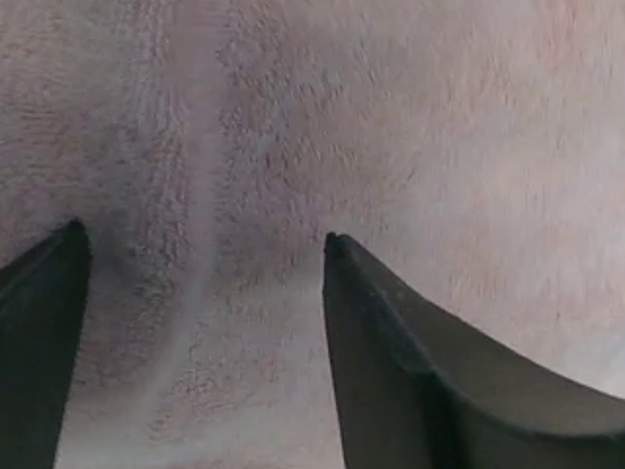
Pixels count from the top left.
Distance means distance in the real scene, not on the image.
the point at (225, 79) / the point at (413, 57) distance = 4 cm.
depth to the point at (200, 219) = 15 cm.
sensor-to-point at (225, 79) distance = 14 cm.
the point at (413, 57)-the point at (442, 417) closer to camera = The point at (442, 417).
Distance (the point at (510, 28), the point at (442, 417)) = 11 cm.
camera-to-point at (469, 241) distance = 19 cm.
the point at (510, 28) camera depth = 16 cm.
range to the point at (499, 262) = 20 cm.
